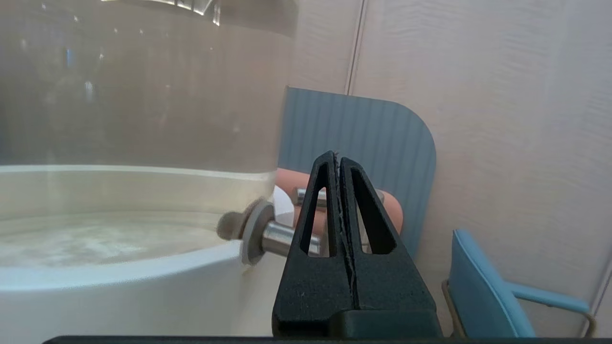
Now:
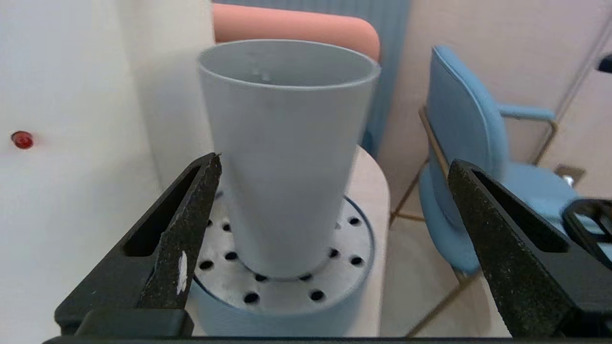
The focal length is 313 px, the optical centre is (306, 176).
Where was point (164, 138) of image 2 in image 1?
out of view
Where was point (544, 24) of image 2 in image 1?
[559, 216]
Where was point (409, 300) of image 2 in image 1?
out of view
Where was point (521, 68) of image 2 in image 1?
[543, 253]
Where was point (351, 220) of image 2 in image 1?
out of view
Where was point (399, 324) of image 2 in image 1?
out of view
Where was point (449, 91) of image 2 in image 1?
[473, 282]
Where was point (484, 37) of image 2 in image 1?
[501, 220]
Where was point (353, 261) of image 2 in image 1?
out of view
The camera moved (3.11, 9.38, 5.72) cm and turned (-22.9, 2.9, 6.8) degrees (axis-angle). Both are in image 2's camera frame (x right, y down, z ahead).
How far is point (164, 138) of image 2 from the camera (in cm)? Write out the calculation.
Same point in image 1: out of view, so can't triangulate
Depth ~ 18.1 cm
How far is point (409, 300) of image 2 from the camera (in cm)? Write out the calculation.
Same point in image 1: out of view, so can't triangulate
Depth ~ 119.4 cm
